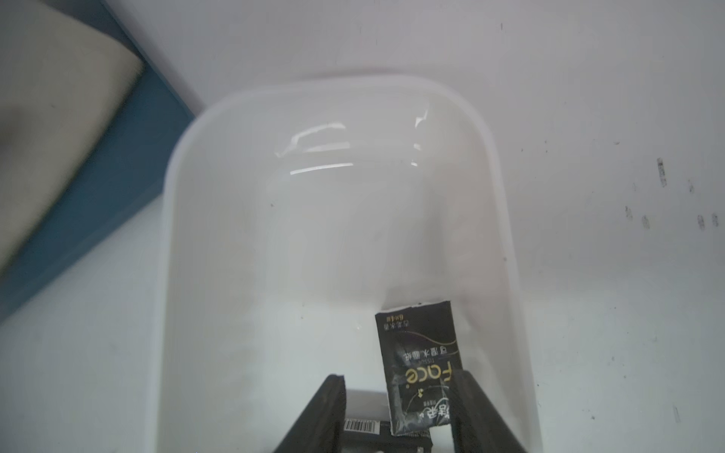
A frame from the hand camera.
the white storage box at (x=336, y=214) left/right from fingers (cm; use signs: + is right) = -3.2
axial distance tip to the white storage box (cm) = 11.0
